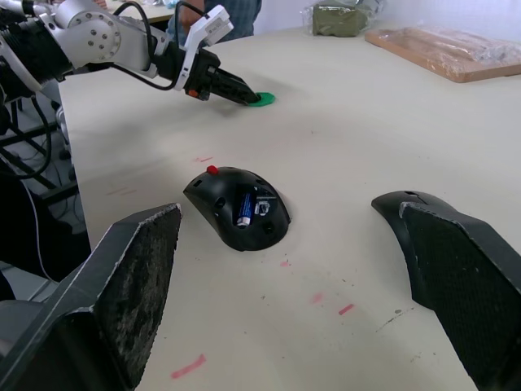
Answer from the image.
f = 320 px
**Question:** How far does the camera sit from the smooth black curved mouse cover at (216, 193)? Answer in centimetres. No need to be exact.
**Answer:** About 27 cm.

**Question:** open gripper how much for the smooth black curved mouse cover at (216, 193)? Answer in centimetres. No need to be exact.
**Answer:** About 6 cm.

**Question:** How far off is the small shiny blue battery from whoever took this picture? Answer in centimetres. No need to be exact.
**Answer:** About 26 cm.

